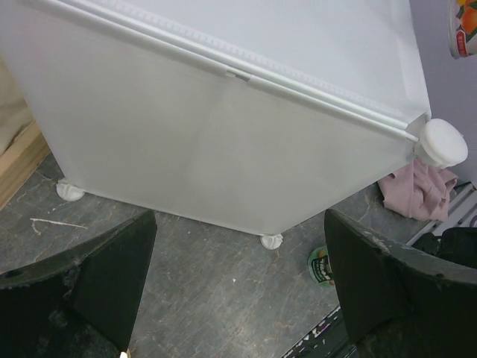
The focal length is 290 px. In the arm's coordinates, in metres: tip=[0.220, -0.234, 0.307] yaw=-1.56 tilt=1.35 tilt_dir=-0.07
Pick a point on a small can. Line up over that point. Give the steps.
Small can: at (463, 40)
Spot straight below the gripper: (172, 283)
Offset right in the image ≈ 0.170 m
Offset up in the image ≈ 0.145 m
Image right, in the arm's axes = (cos(yaw), sin(yaw)) = (cos(-1.56), sin(-1.56)) = (0.011, -1.000)
Image up, in the arm's axes = (-sin(yaw), cos(yaw)) = (1.000, 0.011)
Move = offset right * image right + offset up * image up = 0.170 * (0.011, -1.000) + 0.145 * (1.000, 0.011) = (0.147, -0.168) m
Target = tip + move = (0.220, -0.234) + (0.147, -0.168) = (0.367, -0.402) m
Distance to move = sqrt(0.147^2 + (-0.168)^2) = 0.223 m
Lined up already (within 0.02 m)? 0.223 >= 0.02, so no
